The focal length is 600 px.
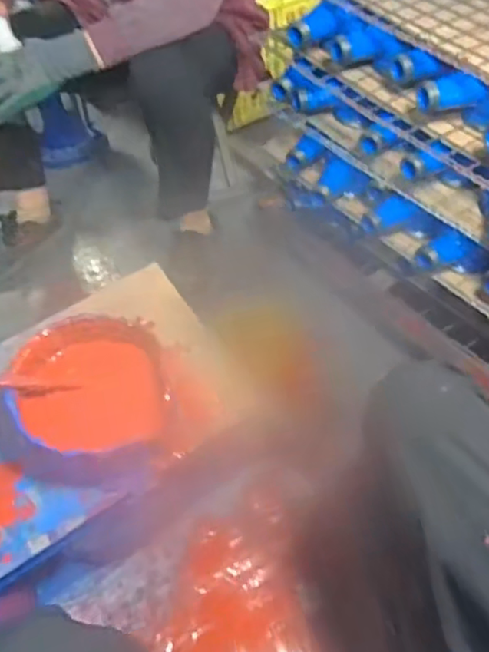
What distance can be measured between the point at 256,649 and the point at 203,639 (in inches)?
2.61

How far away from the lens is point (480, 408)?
46.6 centimetres

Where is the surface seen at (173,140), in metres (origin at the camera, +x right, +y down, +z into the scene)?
(-0.117, -0.308, 0.989)

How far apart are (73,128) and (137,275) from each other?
76.6 centimetres

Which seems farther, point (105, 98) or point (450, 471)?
point (105, 98)

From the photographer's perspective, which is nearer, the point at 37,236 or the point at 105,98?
the point at 37,236

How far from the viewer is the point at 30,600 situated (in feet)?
2.639

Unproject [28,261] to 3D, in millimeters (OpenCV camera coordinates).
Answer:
(-418, -128, 1191)

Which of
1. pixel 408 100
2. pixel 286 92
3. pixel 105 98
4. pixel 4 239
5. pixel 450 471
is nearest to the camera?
pixel 450 471

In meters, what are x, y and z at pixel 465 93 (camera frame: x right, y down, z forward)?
(0.273, -0.288, 0.717)

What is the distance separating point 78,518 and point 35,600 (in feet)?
0.710

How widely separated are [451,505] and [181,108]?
0.763m

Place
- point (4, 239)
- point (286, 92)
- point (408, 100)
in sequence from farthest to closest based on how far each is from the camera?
point (4, 239)
point (286, 92)
point (408, 100)

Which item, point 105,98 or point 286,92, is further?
point 105,98

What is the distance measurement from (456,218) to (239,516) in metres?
0.508

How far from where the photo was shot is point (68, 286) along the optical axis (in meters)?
1.224

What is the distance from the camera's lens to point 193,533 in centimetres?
84.6

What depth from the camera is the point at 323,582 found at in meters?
0.792

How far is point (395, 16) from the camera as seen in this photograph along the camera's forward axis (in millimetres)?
781

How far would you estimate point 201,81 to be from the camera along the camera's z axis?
0.984 meters

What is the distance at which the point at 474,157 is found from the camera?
748 mm

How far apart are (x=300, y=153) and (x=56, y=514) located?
0.644 metres

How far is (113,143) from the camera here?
1546mm
